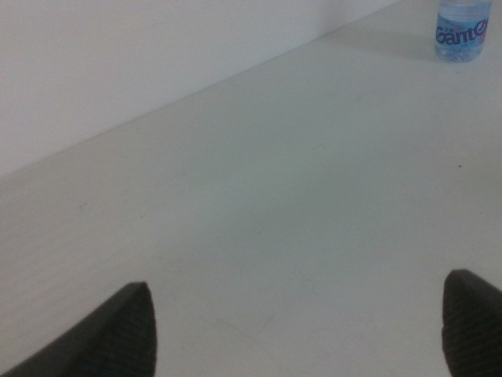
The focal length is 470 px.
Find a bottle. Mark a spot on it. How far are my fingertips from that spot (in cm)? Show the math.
Where the fingertips would meet: at (304, 311), depth ≈ 11.9 cm
Bottle: at (466, 40), depth ≈ 62.2 cm
Forward = object depth - fingertip depth = 62.2 - 11.9 = 50.3 cm
Right of the fingertips ≈ 22.9 cm
Down from the fingertips ≈ -22.4 cm
Distance = √(forward² + right² + down²) = √(50.3² + 22.9² + (-22.4)²) = 59.6 cm
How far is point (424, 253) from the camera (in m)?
0.429
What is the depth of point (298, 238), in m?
0.464
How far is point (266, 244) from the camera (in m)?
0.465
